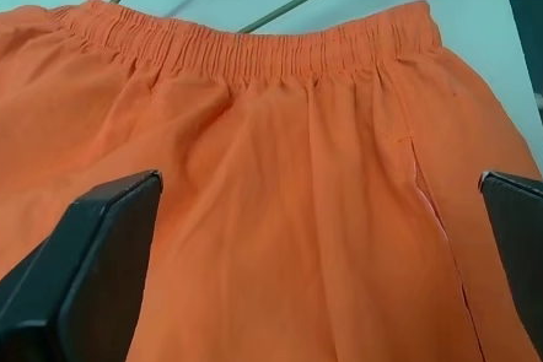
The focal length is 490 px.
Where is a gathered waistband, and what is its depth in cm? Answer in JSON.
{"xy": [171, 44], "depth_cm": 26.6}
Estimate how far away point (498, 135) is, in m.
0.20
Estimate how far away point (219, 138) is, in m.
0.23
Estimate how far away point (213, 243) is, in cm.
20.4
